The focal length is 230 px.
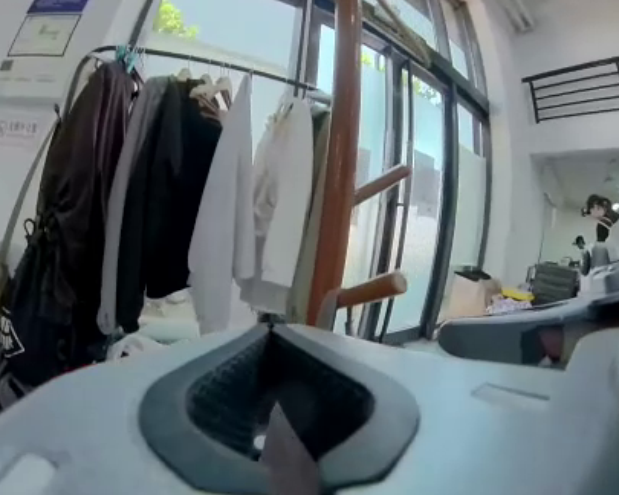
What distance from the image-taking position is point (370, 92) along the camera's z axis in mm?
1364

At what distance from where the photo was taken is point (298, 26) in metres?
1.014

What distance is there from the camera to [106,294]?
0.398 m

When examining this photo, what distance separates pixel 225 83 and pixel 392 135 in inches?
47.98

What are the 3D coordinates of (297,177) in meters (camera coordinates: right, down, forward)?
(-0.029, -0.181, 0.582)

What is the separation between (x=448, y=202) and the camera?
1.935 meters

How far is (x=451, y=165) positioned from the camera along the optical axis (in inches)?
74.24

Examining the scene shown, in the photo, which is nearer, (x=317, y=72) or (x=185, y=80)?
(x=185, y=80)

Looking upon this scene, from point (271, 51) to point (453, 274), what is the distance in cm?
220.8

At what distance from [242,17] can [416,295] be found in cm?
233.8

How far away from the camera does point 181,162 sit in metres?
0.460

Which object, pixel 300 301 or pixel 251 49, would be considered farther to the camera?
pixel 251 49

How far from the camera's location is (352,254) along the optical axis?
59.57 inches

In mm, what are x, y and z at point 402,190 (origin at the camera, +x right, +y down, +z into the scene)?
(670, -392, 1590)

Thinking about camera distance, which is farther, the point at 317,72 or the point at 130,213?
the point at 317,72

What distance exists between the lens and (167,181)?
17.47 inches

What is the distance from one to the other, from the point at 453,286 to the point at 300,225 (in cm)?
185.2

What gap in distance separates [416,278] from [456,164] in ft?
3.560

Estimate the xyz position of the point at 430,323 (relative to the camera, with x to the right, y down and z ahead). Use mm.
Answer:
(1073, 678, 1979)

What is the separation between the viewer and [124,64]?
1.285ft

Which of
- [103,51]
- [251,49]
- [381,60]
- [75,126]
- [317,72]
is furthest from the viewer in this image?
[381,60]

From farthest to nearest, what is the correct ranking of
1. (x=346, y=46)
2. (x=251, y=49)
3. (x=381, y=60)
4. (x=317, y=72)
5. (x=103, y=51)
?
(x=381, y=60), (x=317, y=72), (x=251, y=49), (x=103, y=51), (x=346, y=46)

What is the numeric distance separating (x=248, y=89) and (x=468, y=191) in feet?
7.979
